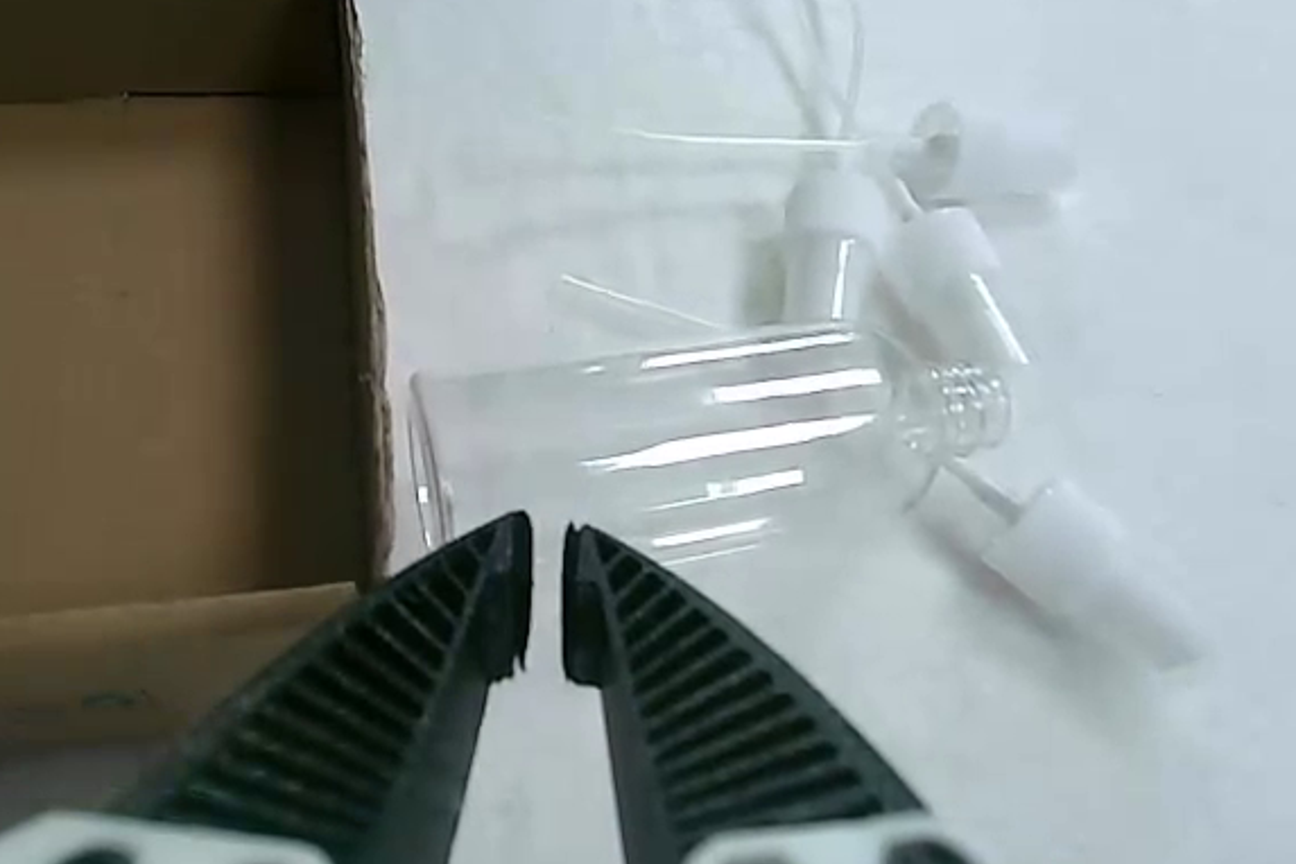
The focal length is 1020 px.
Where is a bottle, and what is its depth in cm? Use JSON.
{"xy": [720, 446], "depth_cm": 21.5}
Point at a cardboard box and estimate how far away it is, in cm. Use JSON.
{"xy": [116, 421], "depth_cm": 19.9}
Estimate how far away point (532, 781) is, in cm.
17.9
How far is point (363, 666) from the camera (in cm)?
10.3
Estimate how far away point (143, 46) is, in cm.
22.4
